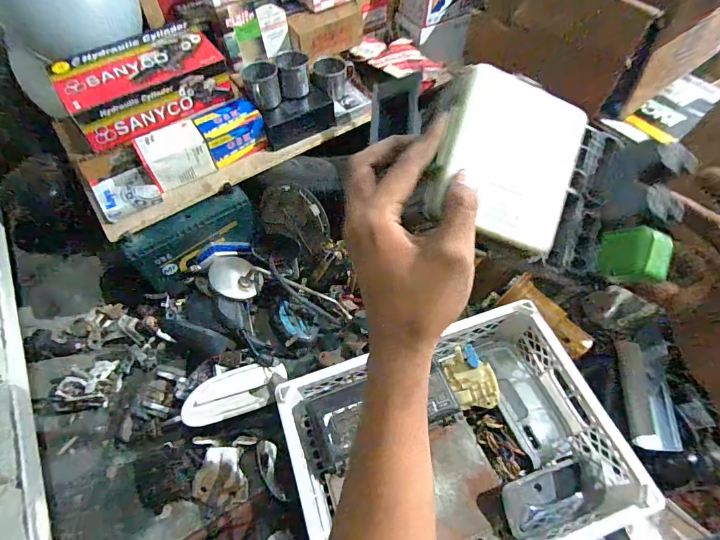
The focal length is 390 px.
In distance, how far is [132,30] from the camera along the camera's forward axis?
0.764 metres

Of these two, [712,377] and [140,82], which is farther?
[140,82]

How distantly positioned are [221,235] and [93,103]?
11.13 inches

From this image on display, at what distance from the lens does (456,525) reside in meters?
0.545

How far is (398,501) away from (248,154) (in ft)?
2.205

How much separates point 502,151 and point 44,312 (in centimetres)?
97.4

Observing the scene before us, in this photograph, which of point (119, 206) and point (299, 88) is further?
point (299, 88)

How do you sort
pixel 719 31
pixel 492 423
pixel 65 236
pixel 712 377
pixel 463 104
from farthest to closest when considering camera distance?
pixel 65 236 → pixel 719 31 → pixel 492 423 → pixel 712 377 → pixel 463 104

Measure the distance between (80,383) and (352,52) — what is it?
33.21 inches

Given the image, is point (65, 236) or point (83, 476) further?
point (65, 236)

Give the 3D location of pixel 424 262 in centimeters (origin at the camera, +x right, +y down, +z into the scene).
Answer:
(3.7, -0.4, 22.4)

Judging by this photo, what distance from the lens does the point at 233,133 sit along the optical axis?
706 millimetres

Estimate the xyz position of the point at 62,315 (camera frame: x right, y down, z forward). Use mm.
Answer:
(-672, 103, 851)

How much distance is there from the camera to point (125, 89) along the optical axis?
62.2 cm

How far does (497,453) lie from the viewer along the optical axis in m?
0.602

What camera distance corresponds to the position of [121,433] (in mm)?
673

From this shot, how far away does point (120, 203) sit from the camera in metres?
0.653

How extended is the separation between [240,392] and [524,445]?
477mm

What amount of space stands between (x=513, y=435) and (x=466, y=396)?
9.0cm

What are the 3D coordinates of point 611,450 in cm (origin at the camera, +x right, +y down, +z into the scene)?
(35.0, 25.2, 54.4)

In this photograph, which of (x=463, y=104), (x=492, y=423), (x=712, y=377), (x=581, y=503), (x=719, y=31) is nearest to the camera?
(x=463, y=104)

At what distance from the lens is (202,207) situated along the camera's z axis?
2.357 ft

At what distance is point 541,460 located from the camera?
0.593m
